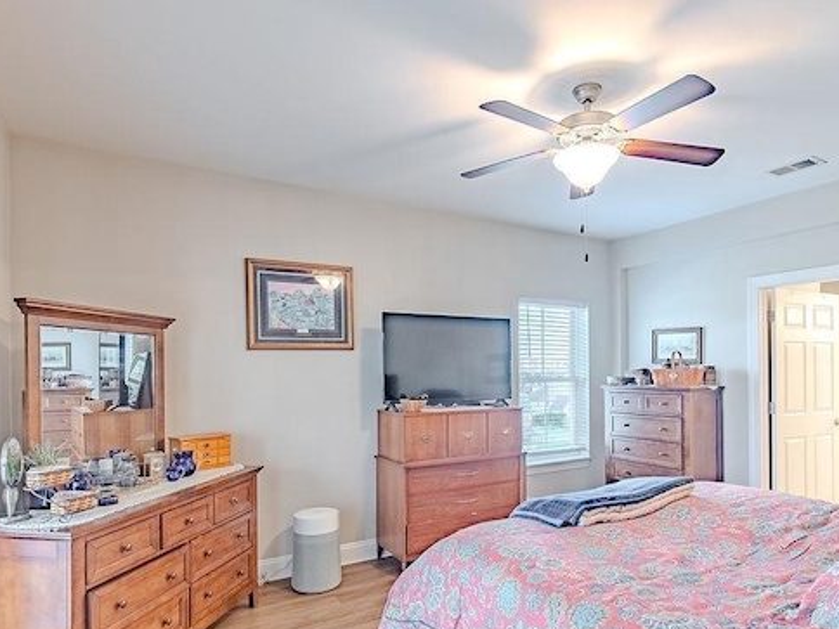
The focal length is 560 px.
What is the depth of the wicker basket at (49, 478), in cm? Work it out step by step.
Endpoints: (24, 475), (73, 475)
Physical span ≈ 20.8 cm
Span in pixels = 73 − 24 = 49 px
Distance from the camera = focal length × physical span / span in pixels = 560 × 20.8 / 49 = 237.7 cm
